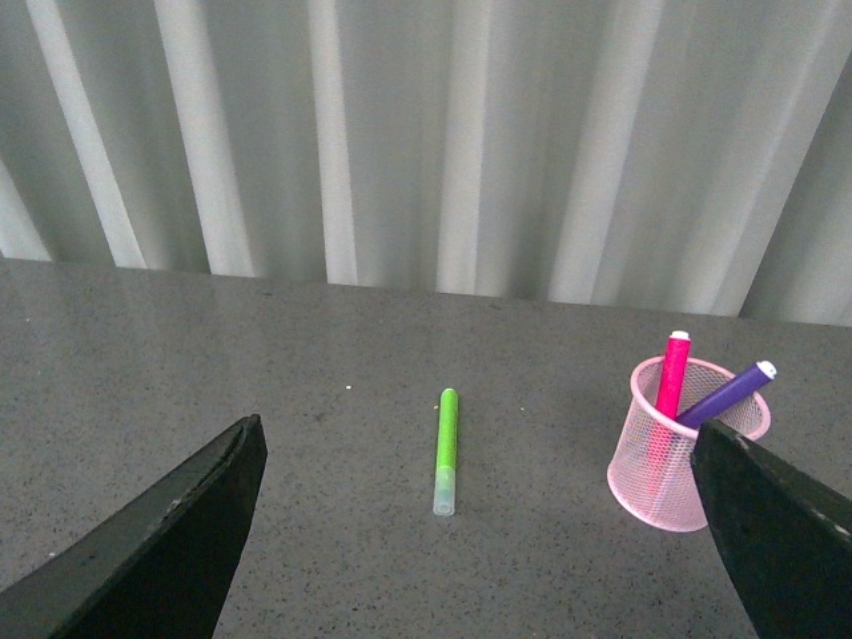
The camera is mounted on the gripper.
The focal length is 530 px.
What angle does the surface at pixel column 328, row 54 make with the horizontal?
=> 84°
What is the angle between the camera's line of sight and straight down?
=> 59°
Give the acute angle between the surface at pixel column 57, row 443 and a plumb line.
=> 90°
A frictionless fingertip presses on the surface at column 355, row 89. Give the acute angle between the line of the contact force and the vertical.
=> 88°
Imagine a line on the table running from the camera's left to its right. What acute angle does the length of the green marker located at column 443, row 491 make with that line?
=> 87°
